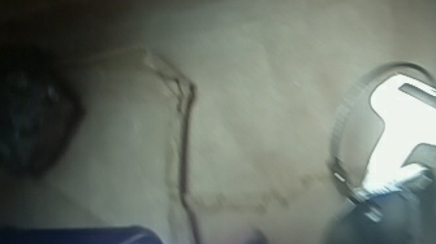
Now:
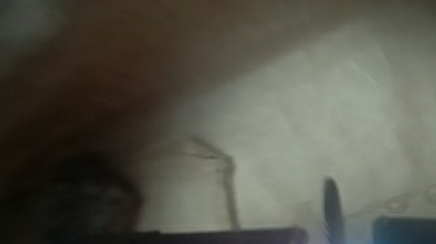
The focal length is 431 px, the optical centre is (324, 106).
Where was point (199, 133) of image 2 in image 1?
[165, 50]
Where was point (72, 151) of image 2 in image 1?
[16, 41]
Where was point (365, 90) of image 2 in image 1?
[360, 42]
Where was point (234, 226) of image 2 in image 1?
[184, 163]
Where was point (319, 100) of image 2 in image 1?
[308, 43]
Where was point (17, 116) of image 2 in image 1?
out of view
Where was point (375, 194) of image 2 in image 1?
[349, 158]
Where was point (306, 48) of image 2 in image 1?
out of view
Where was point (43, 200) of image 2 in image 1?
out of view
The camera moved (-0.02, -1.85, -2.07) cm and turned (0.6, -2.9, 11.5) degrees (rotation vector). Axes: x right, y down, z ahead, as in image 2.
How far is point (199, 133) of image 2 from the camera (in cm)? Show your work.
Same point in image 1: (165, 50)
Lens distortion: small
Without the rotation = (165, 50) rotated by (-0.6, 2.9, -11.5) degrees = (182, 86)
Shift in y = 86 - 133 = -47 px
Pixels from centre = 86 - 106 = -20 px
Depth = (focal length * move down - pixels from centre * move ahead) / shift = (431 * (-1.85) - (-20) * (-2.07)) / (-47) = (-797.35 - 41.4) / (-47) = -838.75 / (-47) = 17.8 cm
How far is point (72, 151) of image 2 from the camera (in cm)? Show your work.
Same point in image 1: (16, 41)
Lens distortion: too large to triangulate
Depth by eye: about 17.1 cm
